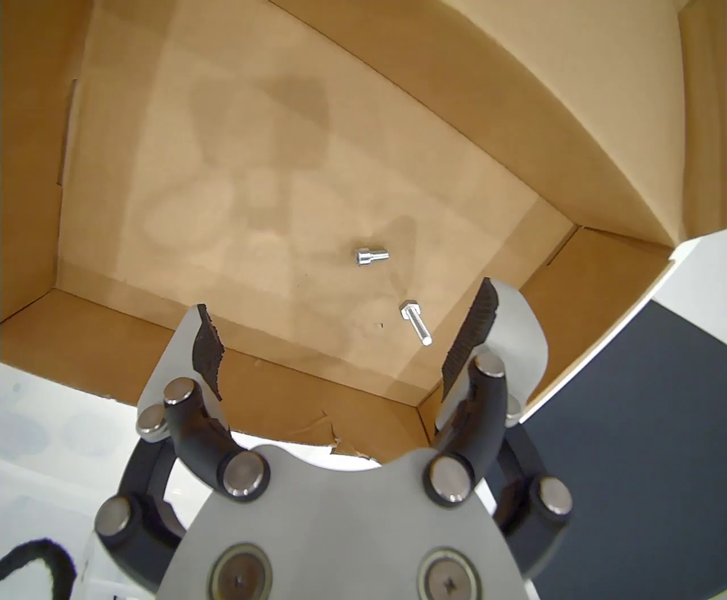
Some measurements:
- measured distance the short silver cap-head screw located at [371, 256] to the longer silver hex-head bolt located at [417, 322]: 5.5cm.
- measured depth of the longer silver hex-head bolt located at [417, 322]: 18.6cm.
- estimated depth of the short silver cap-head screw located at [371, 256]: 17.7cm.
- the spot at pixel [427, 453] distance from lens: 6.1cm.
- camera-to-spot at pixel [317, 186] distance: 16.1cm.
- camera-nearest of the spot at pixel [452, 317] and the spot at pixel [531, 169]: The spot at pixel [531, 169].
- 3D dist the spot at pixel [341, 137] to the spot at pixel [317, 186]: 3.0cm.
- real distance the spot at pixel [452, 317] to the spot at pixel [56, 438]: 38.8cm.
